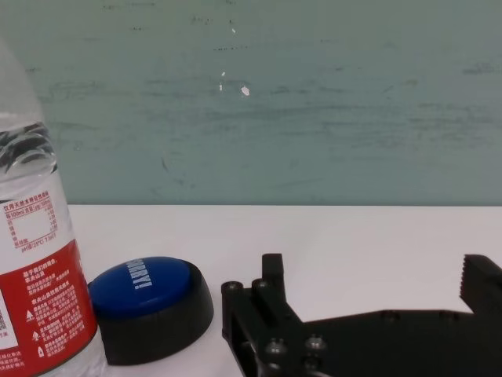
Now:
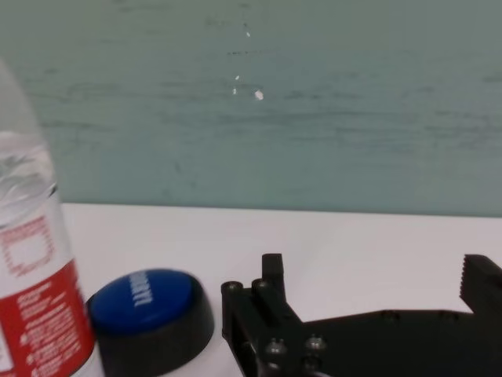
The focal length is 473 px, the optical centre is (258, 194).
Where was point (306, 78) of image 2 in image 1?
[291, 72]
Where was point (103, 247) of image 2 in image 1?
[94, 246]
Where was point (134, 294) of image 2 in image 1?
[134, 278]
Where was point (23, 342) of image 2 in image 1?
[28, 319]
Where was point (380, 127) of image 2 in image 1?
[366, 117]
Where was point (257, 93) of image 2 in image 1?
[243, 88]
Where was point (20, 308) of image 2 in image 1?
[25, 284]
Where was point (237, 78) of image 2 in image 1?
[223, 74]
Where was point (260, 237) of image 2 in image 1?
[252, 229]
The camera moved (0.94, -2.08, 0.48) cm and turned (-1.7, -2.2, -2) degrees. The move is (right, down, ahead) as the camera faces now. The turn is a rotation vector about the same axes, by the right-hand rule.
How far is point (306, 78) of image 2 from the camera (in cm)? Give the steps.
Match in image 1: (291, 72)
Lens distortion: small
Without the rotation = (291, 72) rotated by (1.7, 2.2, 2) degrees = (314, 58)
Shift in y = 58 − 78 = -20 px
Pixels from centre = 58 − 194 = -136 px
Depth = (focal length × move down − pixels from centre × move ahead) / shift = (473 × (-2.08) − (-136) × 0.48) / (-20) = (-983.84 − (-65.28)) / (-20) = -918.56 / (-20) = 45.9 cm
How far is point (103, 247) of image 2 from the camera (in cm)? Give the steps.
Match in image 1: (94, 246)
Lens distortion: small
Without the rotation = (94, 246) rotated by (1.7, 2.2, 2) degrees = (113, 226)
Shift in y = 226 − 247 = -21 px
Pixels from centre = 226 − 194 = 32 px
Depth = (focal length × move down − pixels from centre × move ahead) / shift = (473 × (-2.08) − 32 × 0.48) / (-21) = (-983.84 − 15.36) / (-21) = -999.2 / (-21) = 47.6 cm
